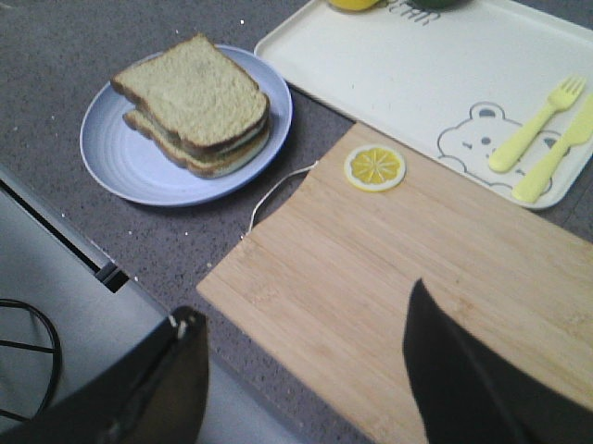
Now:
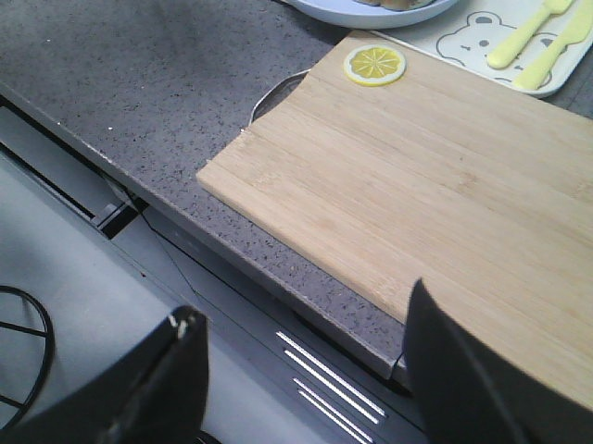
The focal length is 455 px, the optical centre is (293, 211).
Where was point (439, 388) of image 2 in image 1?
on the gripper
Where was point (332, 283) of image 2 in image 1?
[327, 411]
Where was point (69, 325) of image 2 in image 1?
[75, 344]
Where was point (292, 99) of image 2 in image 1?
[292, 203]
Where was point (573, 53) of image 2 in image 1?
[575, 157]
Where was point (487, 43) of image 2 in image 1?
[489, 140]
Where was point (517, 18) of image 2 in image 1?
[521, 112]
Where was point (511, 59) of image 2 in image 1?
[513, 162]
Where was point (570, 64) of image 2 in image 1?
[571, 170]
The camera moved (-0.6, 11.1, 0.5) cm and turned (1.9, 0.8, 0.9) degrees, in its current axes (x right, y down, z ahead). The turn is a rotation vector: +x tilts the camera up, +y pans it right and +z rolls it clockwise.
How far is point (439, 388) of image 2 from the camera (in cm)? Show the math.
Same point in image 1: it moves with the camera, so can't triangulate
Estimated depth ≈ 9.1 cm
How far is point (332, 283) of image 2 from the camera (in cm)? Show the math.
Same point in image 1: (327, 411)
Lens distortion: small
Without the rotation = (327, 411) rotated by (-1.9, -0.8, -0.9) degrees = (324, 429)
Shift in y = 429 - 283 = 146 px
Pixels from centre = 429 - 211 = 218 px
Depth = (focal length * move down - pixels from centre * move ahead) / shift = (455 * 11.1 - 218 * 0.5) / 146 = (5050.5 - 109) / 146 = 4941.5 / 146 = 33.8 cm
